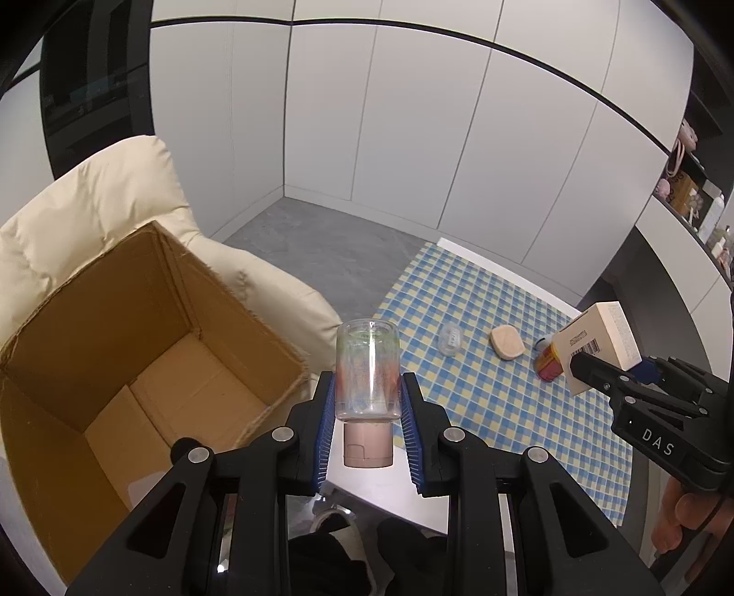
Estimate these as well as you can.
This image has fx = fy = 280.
Operator: Let me check the distance from point 214,270 to point 526,255. Report lengths in cm.
Robot: 133.6 cm
Operator: Who's closer to the camera, point 214,270 or point 570,262?
Robot: point 214,270
Operator: How far is point 526,255 from where the picture was taken? Report lengths in cm.
Robot: 121.0 cm
